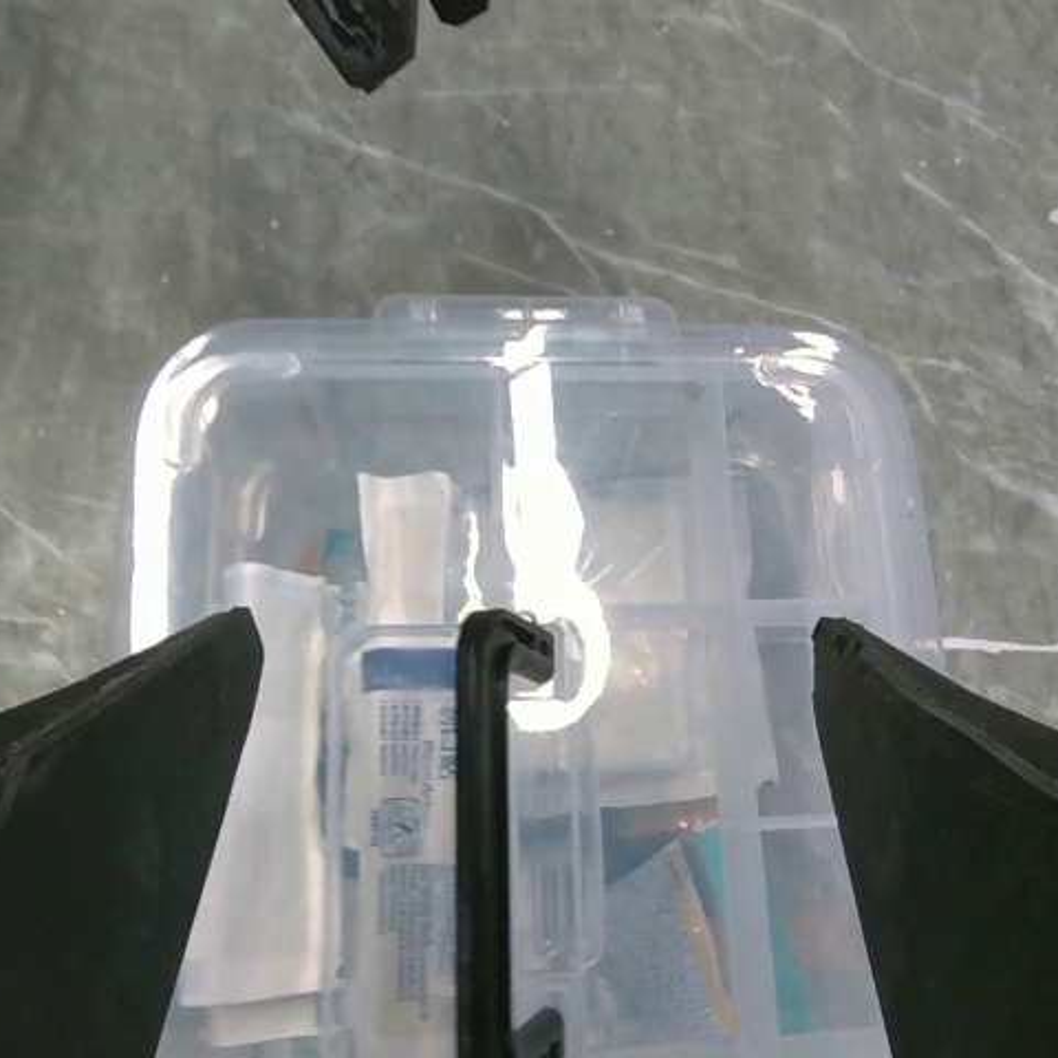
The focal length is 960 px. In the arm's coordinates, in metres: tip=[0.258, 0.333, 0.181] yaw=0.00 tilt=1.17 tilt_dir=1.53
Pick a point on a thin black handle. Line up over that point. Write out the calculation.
Thin black handle: at (503, 644)
Going straight down, the gripper lands at: (520, 662)
Error right in the picture ≈ -0.003 m
Error up in the picture ≈ 0.003 m
Picture right, in the arm's axes = (cos(yaw), sin(yaw)) = (cos(0.00), sin(0.00)) = (1.000, 0.000)
Picture up, in the arm's axes = (-sin(yaw), cos(yaw)) = (0.000, 1.000)
Move = error right × picture right + error up × picture up = -0.003 × (1.000, 0.000) + 0.003 × (0.000, 1.000) = (-0.003, 0.003) m
New position = tip + move = (0.258, 0.333) + (-0.003, 0.003) = (0.255, 0.336) m
Distance to move = √((-0.003)² + 0.003²) = 0.004 m
Lined up to begin with (within 0.02 m)? 0.004 < 0.02, so yes
